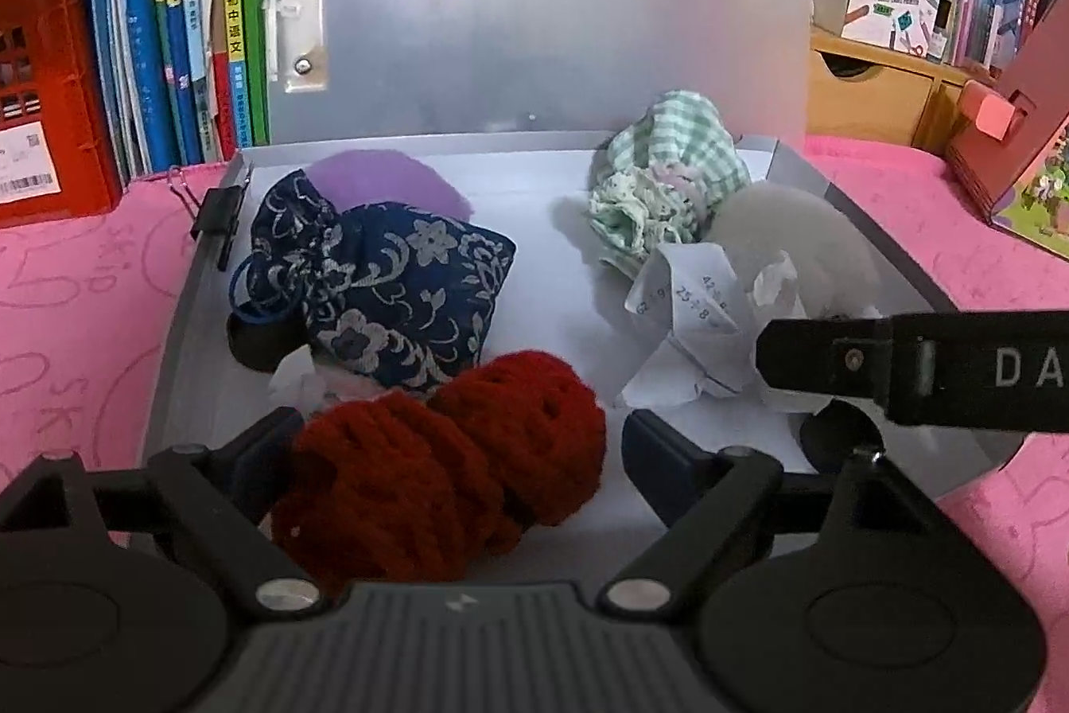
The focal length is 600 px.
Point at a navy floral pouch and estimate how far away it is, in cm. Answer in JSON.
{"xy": [392, 287], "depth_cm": 19.2}
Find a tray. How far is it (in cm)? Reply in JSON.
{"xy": [525, 183], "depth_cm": 29.2}
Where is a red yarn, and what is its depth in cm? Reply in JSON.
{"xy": [396, 492], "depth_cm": 11.2}
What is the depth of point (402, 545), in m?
0.112
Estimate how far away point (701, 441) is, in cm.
18.3
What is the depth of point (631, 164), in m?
0.271
